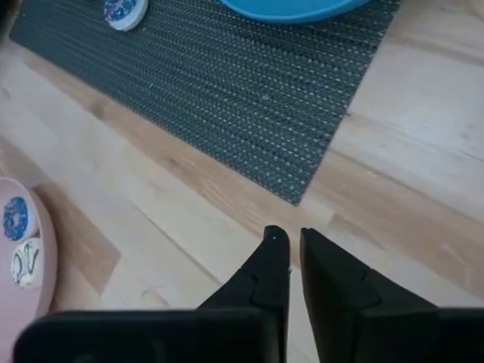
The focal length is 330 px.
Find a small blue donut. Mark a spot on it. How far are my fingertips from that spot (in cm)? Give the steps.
Where the fingertips would meet: at (292, 240), depth ~ 10.9 cm
Small blue donut: at (15, 210), depth ~ 33.5 cm
Forward = object depth - fingertip depth = 33.5 - 10.9 = 22.6 cm
Right of the fingertips ~ -26.5 cm
Down from the fingertips ~ 0.8 cm
Total distance = sqrt(forward**2 + right**2 + down**2) = sqrt(22.6**2 + (-26.5)**2 + 0.8**2) = 34.8 cm
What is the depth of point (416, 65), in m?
0.19
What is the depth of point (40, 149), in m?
0.36
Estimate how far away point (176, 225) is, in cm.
26.0
